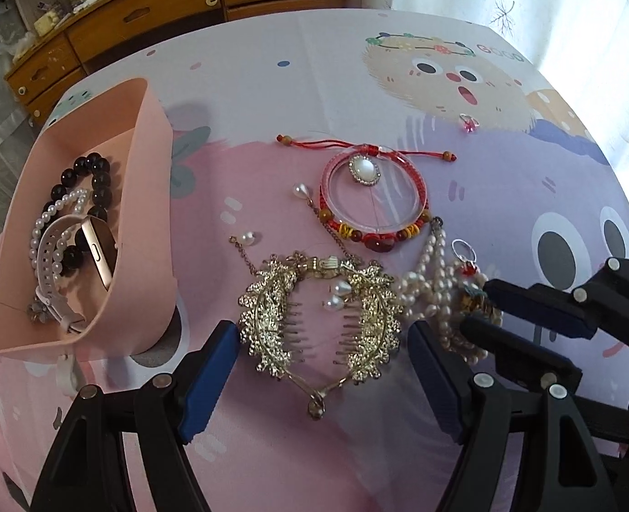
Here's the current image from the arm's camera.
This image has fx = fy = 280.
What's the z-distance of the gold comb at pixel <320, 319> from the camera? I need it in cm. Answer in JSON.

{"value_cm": 12.7}

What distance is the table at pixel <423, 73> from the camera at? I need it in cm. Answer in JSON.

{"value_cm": 19.5}

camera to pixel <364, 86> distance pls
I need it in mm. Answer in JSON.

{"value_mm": 185}

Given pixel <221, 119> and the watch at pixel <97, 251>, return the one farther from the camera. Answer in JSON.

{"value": "pixel <221, 119>"}

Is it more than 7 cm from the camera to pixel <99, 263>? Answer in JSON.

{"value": true}

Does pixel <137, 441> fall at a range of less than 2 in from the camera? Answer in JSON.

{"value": false}

